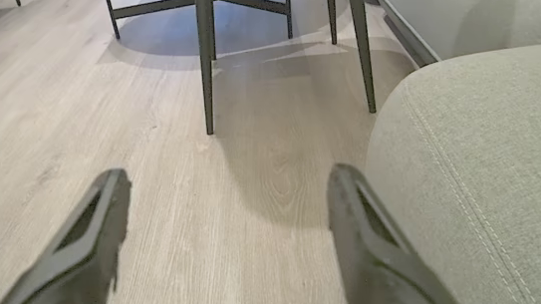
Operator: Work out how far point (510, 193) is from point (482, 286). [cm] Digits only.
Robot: 7.1
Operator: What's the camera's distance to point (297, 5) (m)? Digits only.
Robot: 1.880
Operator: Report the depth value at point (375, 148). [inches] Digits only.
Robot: 24.0
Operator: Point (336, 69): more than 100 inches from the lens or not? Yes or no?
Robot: No
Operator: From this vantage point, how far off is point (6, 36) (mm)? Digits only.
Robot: 2100
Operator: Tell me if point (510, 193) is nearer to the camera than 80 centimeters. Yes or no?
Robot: Yes
